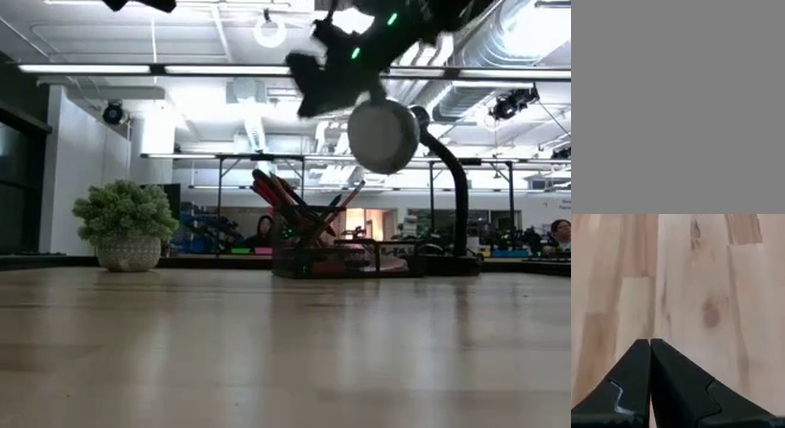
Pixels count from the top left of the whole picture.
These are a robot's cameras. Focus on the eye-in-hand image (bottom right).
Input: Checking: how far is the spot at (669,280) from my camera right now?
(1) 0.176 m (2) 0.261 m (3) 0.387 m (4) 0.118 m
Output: 3
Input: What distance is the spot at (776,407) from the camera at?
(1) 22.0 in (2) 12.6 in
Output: 2
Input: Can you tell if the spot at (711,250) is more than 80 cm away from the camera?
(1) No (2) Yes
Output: 1
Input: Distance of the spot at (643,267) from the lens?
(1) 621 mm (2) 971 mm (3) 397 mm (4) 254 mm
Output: 3
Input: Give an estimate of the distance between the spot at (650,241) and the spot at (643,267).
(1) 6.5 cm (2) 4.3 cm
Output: 2
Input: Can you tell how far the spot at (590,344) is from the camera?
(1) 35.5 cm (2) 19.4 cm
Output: 1
